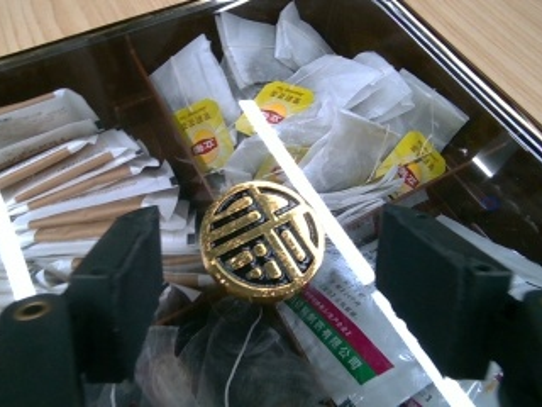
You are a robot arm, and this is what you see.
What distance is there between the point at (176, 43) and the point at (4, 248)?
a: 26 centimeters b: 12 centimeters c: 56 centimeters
b: 12 centimeters
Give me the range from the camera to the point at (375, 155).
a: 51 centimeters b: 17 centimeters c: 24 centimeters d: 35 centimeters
b: 17 centimeters
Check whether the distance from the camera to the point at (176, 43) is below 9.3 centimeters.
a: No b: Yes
a: No
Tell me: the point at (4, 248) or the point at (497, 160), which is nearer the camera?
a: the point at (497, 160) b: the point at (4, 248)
b: the point at (4, 248)
